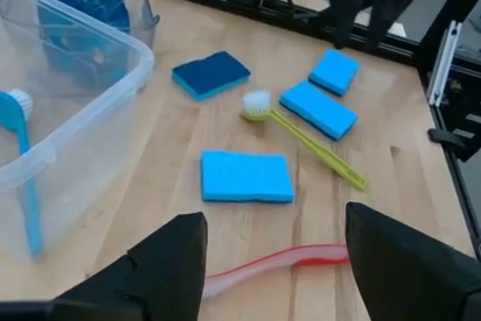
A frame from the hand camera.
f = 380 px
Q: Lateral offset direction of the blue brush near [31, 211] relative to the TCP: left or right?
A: left
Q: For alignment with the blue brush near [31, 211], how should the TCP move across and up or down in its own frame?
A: left by 0.169 m / down by 0.086 m
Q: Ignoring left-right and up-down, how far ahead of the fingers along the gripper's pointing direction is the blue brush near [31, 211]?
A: 0.158 m
